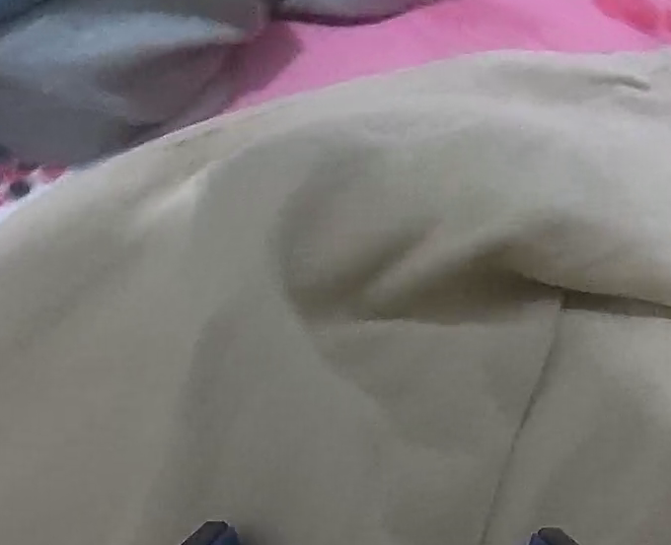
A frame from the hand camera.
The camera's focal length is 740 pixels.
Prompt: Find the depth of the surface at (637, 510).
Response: 0.177 metres

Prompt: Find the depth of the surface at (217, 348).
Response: 0.177 metres

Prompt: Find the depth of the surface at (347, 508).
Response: 0.161 metres

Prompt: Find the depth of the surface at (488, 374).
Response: 0.195 metres

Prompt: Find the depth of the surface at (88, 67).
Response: 0.258 metres

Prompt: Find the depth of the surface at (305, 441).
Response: 0.168 metres

